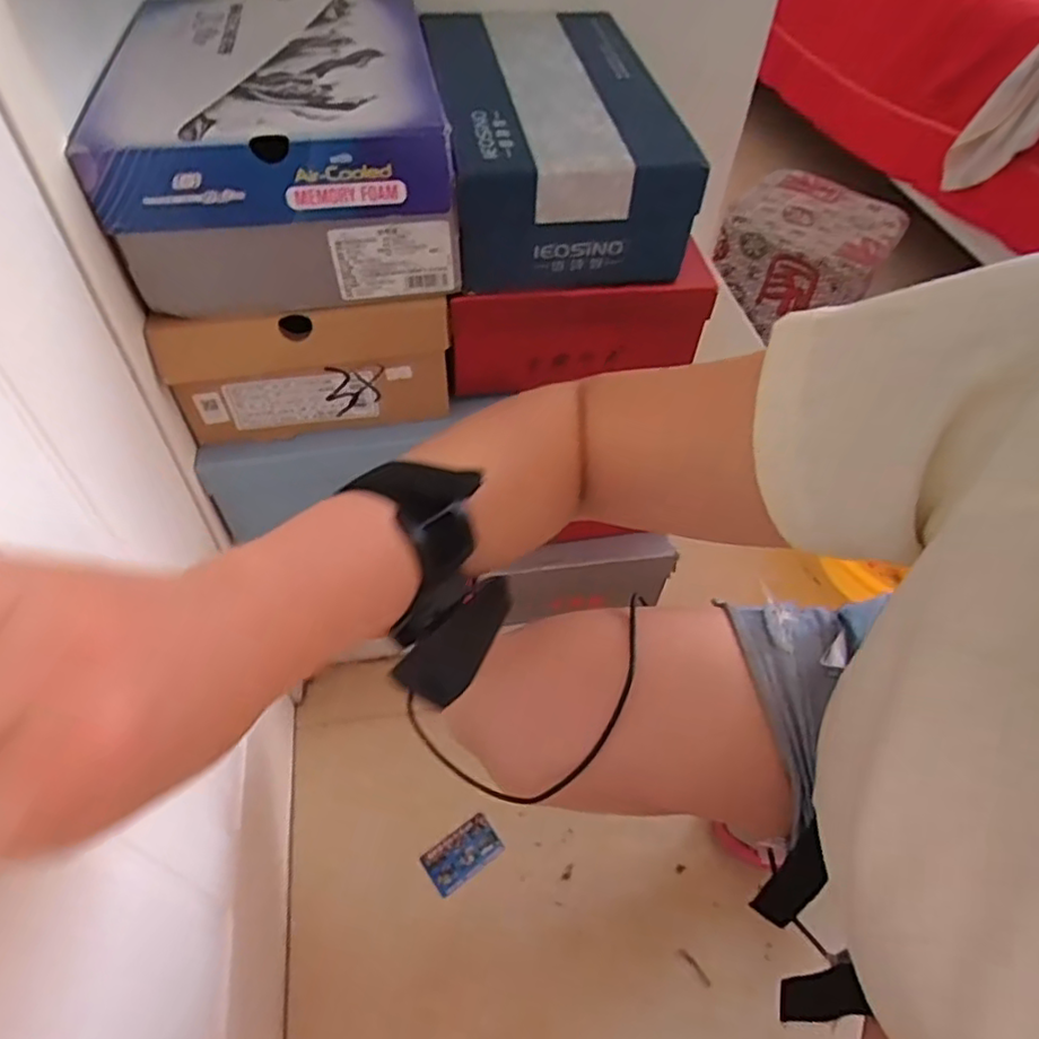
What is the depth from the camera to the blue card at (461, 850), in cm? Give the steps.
Opposite edges: (430, 879), (494, 829)
True span across the line of sight ≈ 9.3 cm
Span in pixels = √((494 - 430)² + (879 - 829)²) = 81 px
Focal length ≈ 690 px
Depth = focal length × true span / span in pixels = 690 × 9.3 / 81 = 79.2 cm
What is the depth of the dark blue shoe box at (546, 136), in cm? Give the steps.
Opposite edges: (453, 163), (708, 163)
True span across the line of sight ≈ 20.9 cm
Span in pixels = 708 - 453 = 255 px
Depth = focal length × true span / span in pixels = 690 × 20.9 / 255 = 56.6 cm
